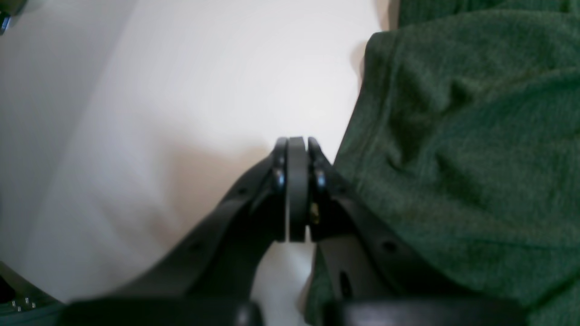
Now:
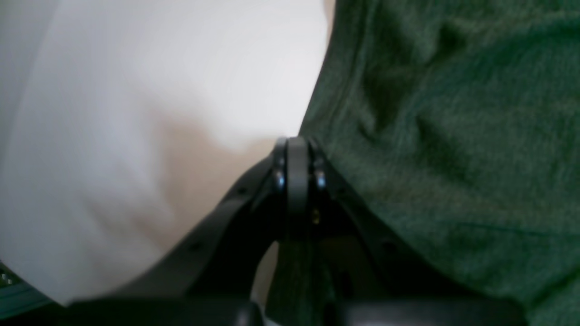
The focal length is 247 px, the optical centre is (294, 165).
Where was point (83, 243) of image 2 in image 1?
[128, 263]
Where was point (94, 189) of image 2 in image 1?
[141, 213]
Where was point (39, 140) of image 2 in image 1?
[91, 170]
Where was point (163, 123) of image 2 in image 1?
[206, 155]
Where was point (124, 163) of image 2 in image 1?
[169, 190]
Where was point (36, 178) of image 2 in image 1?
[85, 203]
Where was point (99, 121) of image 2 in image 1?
[147, 153]
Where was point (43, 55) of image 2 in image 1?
[99, 96]
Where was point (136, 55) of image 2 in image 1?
[184, 97]
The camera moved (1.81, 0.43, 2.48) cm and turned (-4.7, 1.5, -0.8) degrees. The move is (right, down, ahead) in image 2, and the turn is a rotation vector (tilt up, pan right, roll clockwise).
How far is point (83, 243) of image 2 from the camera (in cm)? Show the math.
Match in image 1: (128, 263)
Lens distortion: small
Corrected for the turn = (128, 263) rotated by (4.7, -1.5, 0.8) degrees = (122, 239)
Shift in x = 122 − 83 = 39 px
Pixels from centre = 122 − 294 = -172 px
Depth = (focal length × move right − pixels from centre × move ahead) ÷ shift = (247 × 1.81 − (-172) × 2.48) ÷ 39 = (447.07 − (-426.56)) ÷ 39 = 873.63 ÷ 39 = 22.4 cm
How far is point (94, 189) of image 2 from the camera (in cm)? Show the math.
Match in image 1: (141, 213)
Lens distortion: small
Corrected for the turn = (141, 213) rotated by (4.7, -1.5, 0.8) degrees = (133, 191)
Shift in x = 133 − 94 = 39 px
Pixels from centre = 133 − 294 = -161 px
Depth = (focal length × move right − pixels from centre × move ahead) ÷ shift = (247 × 1.81 − (-161) × 2.48) ÷ 39 = (447.07 − (-399.28)) ÷ 39 = 846.35 ÷ 39 = 21.7 cm
